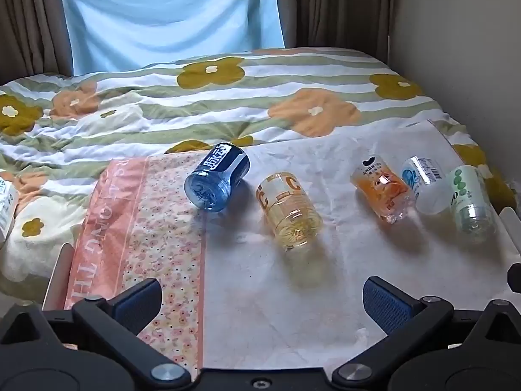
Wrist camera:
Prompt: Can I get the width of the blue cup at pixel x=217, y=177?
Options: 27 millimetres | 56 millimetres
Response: 56 millimetres

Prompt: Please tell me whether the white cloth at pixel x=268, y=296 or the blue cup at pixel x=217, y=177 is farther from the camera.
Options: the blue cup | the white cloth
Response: the blue cup

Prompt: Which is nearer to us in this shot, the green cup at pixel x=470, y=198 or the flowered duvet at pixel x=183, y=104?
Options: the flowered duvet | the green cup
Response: the green cup

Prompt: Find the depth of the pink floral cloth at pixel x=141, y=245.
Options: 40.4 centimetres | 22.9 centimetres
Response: 40.4 centimetres

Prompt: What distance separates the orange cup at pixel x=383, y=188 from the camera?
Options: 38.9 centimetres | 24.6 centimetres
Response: 38.9 centimetres

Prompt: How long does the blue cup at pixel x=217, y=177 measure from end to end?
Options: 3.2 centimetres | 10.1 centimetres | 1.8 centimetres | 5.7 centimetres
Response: 10.1 centimetres

